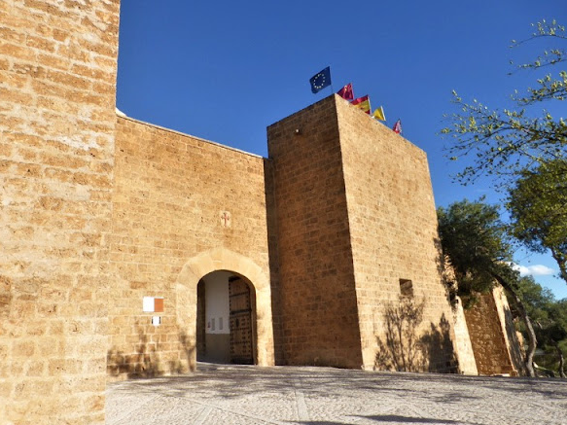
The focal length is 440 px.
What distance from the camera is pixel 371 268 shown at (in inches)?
374

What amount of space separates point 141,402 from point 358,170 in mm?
6938

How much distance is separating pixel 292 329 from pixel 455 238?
23.6 feet

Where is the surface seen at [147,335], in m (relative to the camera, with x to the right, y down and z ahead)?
(-2.30, 2.07, 7.45)

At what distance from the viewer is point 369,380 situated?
6.39m

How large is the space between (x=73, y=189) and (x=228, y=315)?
7.80 metres

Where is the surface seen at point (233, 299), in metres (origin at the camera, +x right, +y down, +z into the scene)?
(-1.15, 2.00, 10.21)

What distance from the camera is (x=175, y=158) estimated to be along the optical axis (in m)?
8.70

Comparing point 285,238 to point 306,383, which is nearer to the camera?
point 306,383

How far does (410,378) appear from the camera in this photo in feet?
22.3

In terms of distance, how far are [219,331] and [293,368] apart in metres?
3.25

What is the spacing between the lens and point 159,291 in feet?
25.5

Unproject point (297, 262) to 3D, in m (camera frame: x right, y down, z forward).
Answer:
(0.31, 1.12, 9.94)

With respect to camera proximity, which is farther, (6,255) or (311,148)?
(311,148)

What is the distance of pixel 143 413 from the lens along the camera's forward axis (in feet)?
13.3

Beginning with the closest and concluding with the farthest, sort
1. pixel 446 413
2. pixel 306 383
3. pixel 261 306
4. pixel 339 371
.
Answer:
pixel 446 413, pixel 306 383, pixel 339 371, pixel 261 306

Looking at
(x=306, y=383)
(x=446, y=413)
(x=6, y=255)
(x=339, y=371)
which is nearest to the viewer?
(x=6, y=255)

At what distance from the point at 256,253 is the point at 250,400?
5125 mm

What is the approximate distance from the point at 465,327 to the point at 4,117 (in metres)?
15.6

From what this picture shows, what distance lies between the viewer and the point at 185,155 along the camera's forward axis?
8881mm

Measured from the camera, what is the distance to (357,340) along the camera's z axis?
28.3 ft

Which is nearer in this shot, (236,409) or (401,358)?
(236,409)

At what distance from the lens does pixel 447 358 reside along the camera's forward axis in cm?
1138
